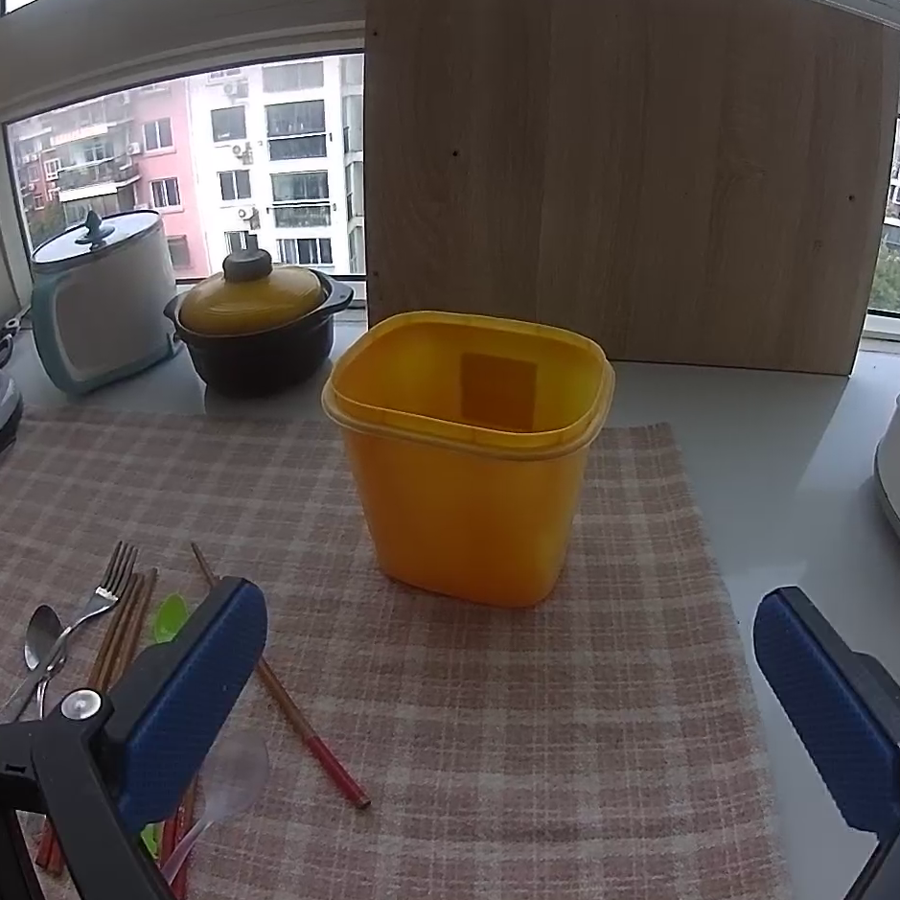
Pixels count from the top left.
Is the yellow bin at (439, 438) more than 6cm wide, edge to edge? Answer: Yes
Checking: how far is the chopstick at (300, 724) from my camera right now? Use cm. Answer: 27cm
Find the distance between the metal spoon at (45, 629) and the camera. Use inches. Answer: 11in
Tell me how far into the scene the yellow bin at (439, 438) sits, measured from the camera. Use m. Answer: 0.27m
